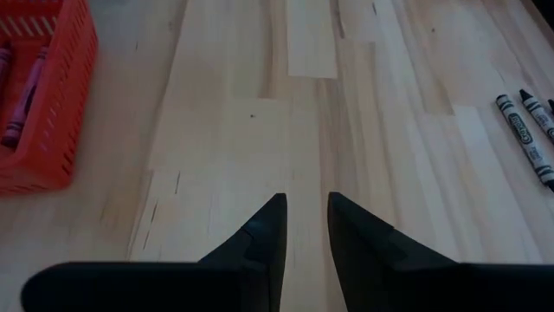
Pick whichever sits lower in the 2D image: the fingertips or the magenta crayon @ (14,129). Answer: The fingertips.
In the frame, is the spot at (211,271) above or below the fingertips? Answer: Below.
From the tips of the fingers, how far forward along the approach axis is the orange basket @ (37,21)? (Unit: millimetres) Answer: 124 mm.
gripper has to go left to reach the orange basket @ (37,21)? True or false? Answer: True.
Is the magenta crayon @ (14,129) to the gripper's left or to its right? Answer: Left.
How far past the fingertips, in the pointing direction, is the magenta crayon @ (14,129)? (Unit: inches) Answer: 2.6 in.
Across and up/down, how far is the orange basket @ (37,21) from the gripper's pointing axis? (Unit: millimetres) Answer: 185 mm to the left, 77 mm up.
